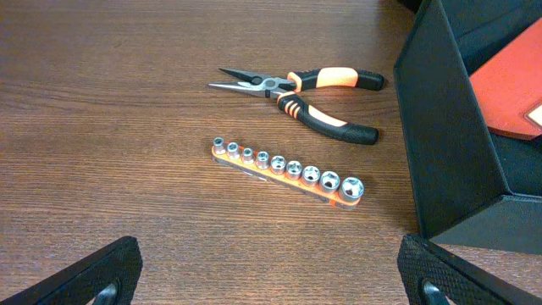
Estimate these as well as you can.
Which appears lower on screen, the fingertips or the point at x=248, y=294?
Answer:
the point at x=248, y=294
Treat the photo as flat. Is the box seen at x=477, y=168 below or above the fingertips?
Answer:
above
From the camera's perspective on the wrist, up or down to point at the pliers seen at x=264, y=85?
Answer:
up
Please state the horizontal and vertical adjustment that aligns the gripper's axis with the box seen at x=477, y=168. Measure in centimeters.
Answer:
10.7 to the right / 0.4 up
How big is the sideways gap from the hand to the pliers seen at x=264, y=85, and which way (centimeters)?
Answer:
0.6 to the left
